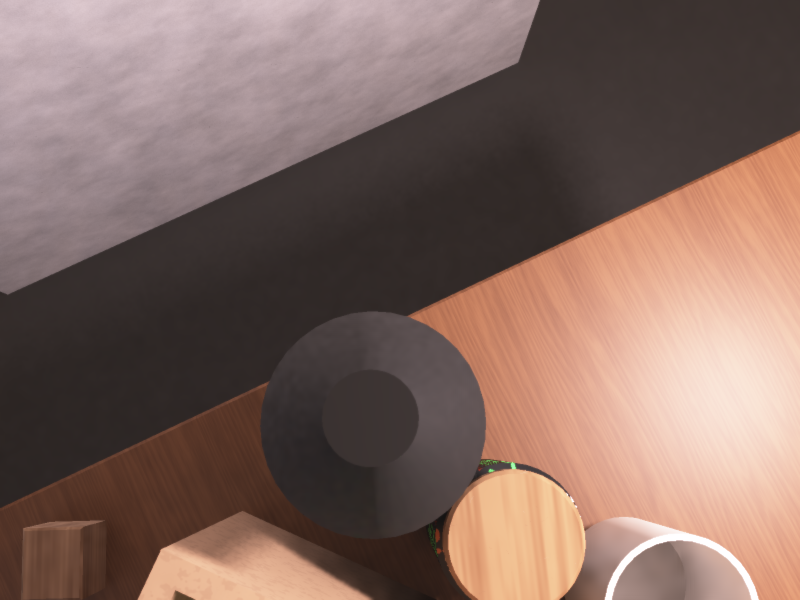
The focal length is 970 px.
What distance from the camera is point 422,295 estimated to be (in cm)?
124.3

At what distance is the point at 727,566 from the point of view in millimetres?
502

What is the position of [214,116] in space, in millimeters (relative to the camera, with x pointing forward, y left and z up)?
(999, 191, 189)

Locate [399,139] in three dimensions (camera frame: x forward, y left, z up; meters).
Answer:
(1.273, 0.001, 0.211)

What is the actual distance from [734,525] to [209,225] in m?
0.83

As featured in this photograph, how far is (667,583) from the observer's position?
1.945 ft

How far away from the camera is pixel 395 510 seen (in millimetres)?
353

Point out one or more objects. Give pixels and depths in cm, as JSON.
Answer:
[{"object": "jar", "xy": [510, 536], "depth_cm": 45.3}]

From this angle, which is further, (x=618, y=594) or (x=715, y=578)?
(x=618, y=594)

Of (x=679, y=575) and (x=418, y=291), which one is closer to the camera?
(x=679, y=575)

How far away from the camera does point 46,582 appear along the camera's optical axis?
54.4 centimetres

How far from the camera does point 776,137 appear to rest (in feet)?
4.20

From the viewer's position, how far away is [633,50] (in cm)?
129.6

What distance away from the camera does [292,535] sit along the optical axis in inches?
23.23

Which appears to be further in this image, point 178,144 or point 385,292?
point 385,292

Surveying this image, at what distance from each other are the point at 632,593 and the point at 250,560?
0.866 ft

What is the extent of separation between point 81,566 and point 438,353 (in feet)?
0.97

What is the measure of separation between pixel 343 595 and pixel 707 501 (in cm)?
26.1
